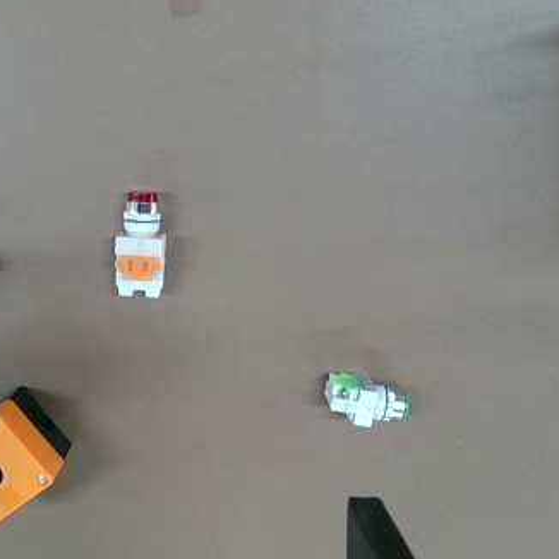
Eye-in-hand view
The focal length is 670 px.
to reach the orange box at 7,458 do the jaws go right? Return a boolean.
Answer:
false
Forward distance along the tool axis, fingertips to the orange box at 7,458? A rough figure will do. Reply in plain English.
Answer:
Something like 34 centimetres.
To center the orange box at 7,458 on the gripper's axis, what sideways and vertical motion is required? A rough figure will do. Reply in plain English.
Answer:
It's 14 centimetres to the left and 12 centimetres down.
